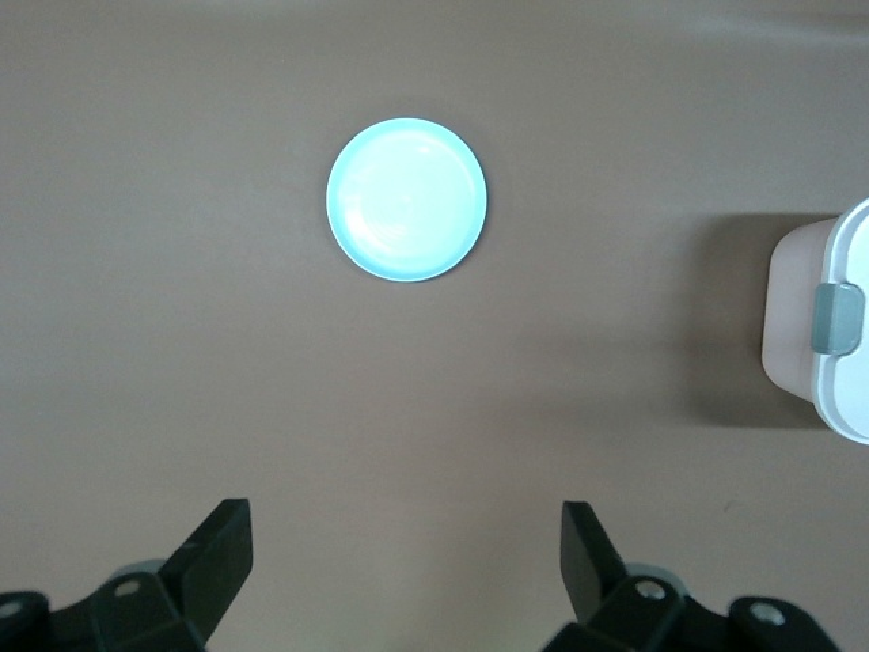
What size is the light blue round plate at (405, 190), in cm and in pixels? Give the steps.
Real span ≈ 18.4 cm
Edges: (407, 118), (407, 280)
Span in the image = 280 - 118 = 162 px
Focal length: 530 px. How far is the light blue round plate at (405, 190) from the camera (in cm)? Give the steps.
Distance = focal length · real span / span in the image = 530 · 18.4 / 162 = 60.2 cm
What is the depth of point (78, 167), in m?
0.630
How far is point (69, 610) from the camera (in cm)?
10.7
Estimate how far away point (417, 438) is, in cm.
65.8
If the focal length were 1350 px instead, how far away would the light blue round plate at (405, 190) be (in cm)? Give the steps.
Distance = focal length · real span / span in the image = 1350 · 18.4 / 162 = 153.3 cm
